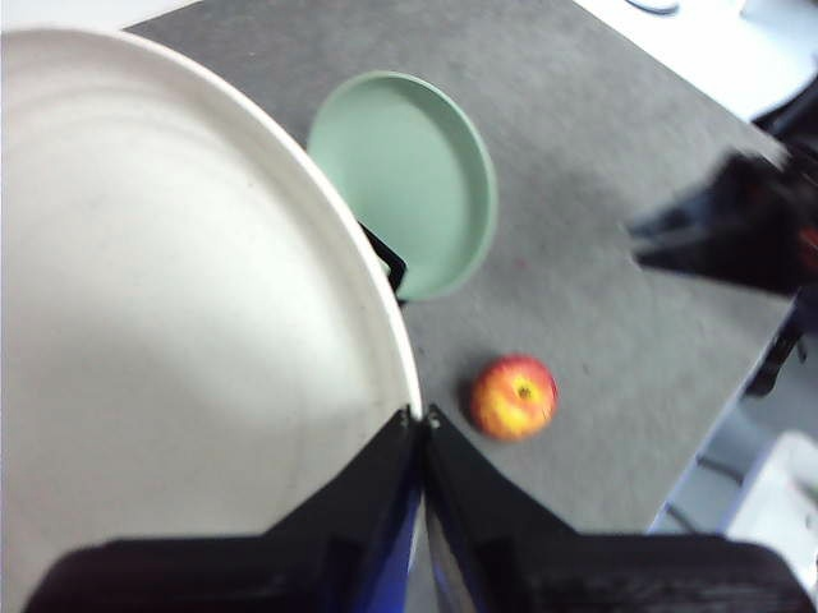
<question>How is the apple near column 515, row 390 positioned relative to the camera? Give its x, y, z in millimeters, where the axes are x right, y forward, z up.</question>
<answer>81, 485, -69</answer>
